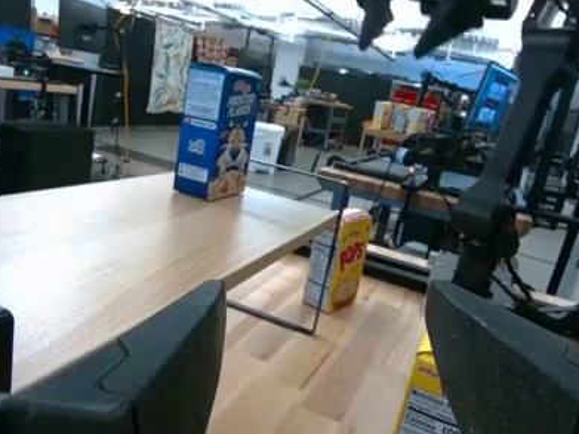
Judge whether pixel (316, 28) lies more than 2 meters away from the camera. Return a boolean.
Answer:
true
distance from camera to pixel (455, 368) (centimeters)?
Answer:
9.2 centimeters
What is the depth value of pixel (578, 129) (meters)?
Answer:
4.072 meters
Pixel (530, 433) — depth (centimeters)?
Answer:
6.9 centimeters
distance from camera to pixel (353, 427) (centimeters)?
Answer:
40.6 centimeters
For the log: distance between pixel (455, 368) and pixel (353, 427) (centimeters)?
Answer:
34.9 centimeters
